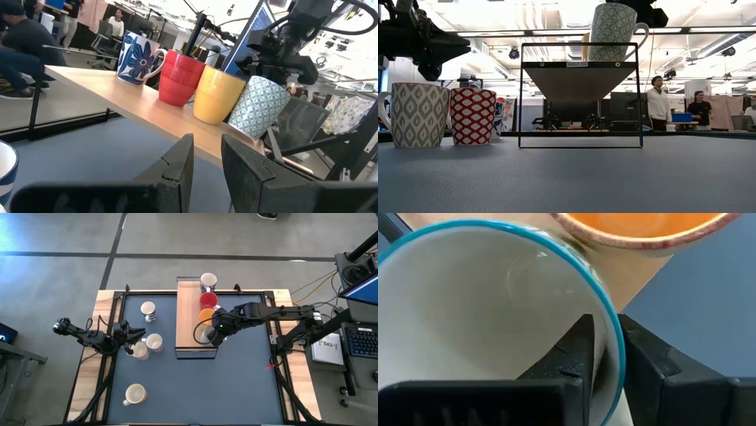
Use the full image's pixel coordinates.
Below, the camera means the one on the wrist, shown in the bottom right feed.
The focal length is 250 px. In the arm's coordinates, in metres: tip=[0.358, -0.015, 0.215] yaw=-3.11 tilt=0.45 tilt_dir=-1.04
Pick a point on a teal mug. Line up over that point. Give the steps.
Teal mug: pixel (485, 313)
Going straight down, the gripper lands at: (633, 307)
Error right in the image ≈ -0.070 m
Error up in the image ≈ 0.005 m (as if seen from straight overhead; perspective puts the point's pixel below the landing spot)
Image right, in the arm's axes = (cos(yaw), sin(yaw)) = (cos(-3.11), sin(-3.11)) = (-1.000, -0.032)
Image up, in the arm's axes = (-sin(yaw), cos(yaw)) = (0.032, -1.000)
Move = error right × image right + error up × image up = -0.070 × (-1.000, -0.032) + 0.005 × (0.032, -1.000) = (0.070, -0.003) m
Goal = tip + move = (0.358, -0.015) + (0.070, -0.003) = (0.428, -0.018) m
Distance to move = √(0.070² + (-0.003)²) = 0.070 m
Already lined up (within 0.02 m)? 0.070 ≥ 0.02, so no
